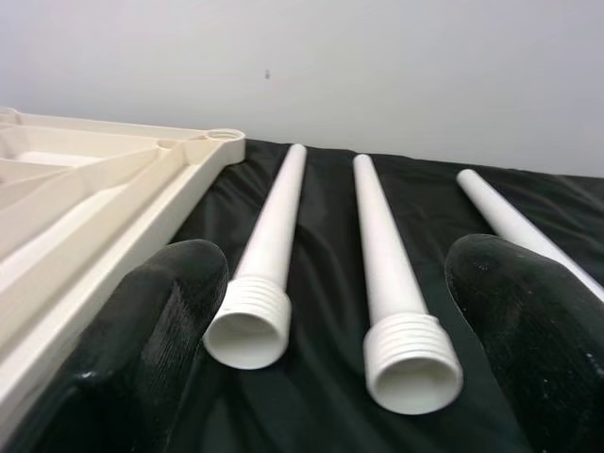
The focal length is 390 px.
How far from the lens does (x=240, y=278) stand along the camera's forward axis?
0.747ft

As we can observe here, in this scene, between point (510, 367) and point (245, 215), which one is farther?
point (245, 215)

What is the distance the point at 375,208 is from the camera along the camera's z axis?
14.60 inches

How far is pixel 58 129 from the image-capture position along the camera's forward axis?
494 millimetres

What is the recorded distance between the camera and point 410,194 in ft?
1.547

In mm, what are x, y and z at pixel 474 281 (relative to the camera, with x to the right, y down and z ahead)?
(37, 12, 86)

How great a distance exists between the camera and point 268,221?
317mm

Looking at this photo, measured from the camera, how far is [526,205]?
46.3 cm

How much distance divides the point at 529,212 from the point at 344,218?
0.229 m

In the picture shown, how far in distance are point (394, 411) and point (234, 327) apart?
93 millimetres

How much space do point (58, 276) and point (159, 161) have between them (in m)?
0.199

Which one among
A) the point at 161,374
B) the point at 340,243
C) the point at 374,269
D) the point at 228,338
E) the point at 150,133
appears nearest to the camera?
the point at 161,374

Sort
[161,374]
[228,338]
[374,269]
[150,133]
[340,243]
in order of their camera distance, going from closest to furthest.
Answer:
[161,374], [228,338], [374,269], [340,243], [150,133]

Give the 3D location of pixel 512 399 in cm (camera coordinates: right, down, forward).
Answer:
(4.0, 3.3, 7.3)

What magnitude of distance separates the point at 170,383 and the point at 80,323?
178 mm

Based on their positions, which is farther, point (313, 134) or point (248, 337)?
point (313, 134)

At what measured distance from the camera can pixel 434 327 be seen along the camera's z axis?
19.8cm

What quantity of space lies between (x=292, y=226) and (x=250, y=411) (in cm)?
17.0

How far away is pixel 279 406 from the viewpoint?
198 mm

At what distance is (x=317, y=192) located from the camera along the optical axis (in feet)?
1.472

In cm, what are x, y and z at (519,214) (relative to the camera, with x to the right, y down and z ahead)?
(22.0, -1.3, 39.5)

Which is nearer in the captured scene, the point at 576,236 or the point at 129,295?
the point at 129,295

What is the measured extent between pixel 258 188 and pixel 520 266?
387 mm
